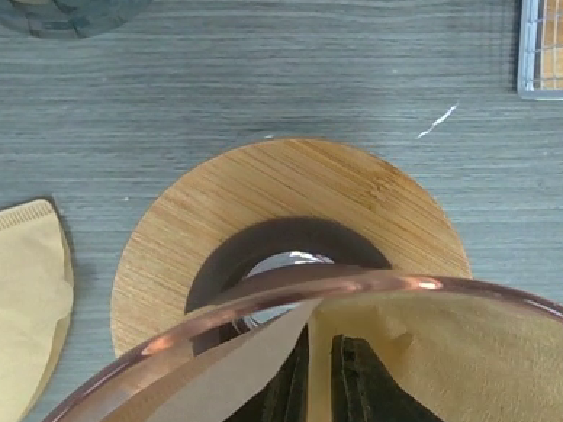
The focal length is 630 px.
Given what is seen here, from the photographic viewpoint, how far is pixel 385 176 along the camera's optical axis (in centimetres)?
16.3

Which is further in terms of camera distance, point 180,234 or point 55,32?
point 55,32

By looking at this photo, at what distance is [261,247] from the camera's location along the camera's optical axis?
167 millimetres

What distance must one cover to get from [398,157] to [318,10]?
0.077 meters

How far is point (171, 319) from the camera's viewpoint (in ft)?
0.559

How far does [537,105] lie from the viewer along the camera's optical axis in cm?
30.2

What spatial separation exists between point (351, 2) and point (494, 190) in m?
0.114

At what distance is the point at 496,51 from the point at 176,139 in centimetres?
15.8

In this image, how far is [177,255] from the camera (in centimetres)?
16.7

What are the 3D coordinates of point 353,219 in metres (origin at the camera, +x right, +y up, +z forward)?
(0.019, -0.003, 0.165)

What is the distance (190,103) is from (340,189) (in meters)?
0.157

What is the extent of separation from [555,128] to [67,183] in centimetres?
23.8

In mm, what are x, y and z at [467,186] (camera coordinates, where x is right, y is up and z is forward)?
(94, 12, 309)

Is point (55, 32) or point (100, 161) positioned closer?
point (55, 32)

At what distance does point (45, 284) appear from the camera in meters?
0.307

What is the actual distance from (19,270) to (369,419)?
261mm

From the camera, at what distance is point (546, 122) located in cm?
30.3

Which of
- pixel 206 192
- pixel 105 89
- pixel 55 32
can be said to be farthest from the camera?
pixel 105 89

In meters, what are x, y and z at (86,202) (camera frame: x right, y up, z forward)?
(-0.093, 0.003, 0.311)

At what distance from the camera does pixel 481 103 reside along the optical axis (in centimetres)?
30.2

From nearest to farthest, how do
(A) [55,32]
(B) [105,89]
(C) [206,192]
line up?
(C) [206,192] → (A) [55,32] → (B) [105,89]

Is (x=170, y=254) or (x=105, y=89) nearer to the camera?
(x=170, y=254)

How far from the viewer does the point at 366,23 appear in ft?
0.971
